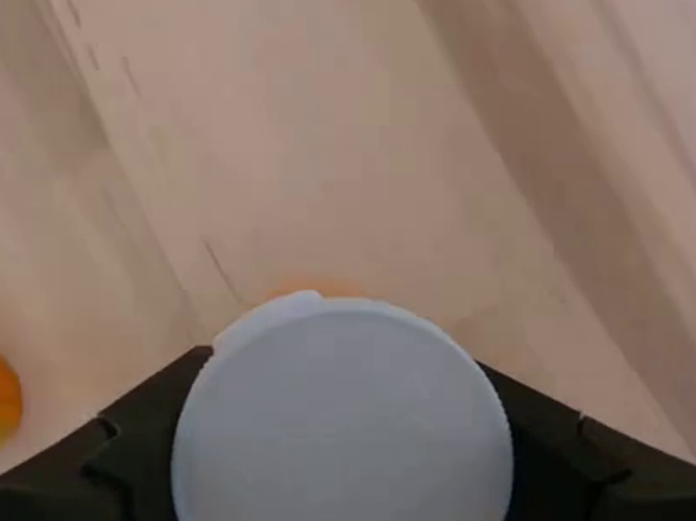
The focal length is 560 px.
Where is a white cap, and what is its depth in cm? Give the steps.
Pixel: (342, 448)
Edge pixels: (177, 434), (508, 434)
Apparent size = 508 − 177 = 331 px
Real size ≈ 4.1 cm
Distance = focal length × real size / apparent size = 560 × 4.1 / 331 = 6.9 cm
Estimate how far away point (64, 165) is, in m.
0.188
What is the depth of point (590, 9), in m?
0.175
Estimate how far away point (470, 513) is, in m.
0.069
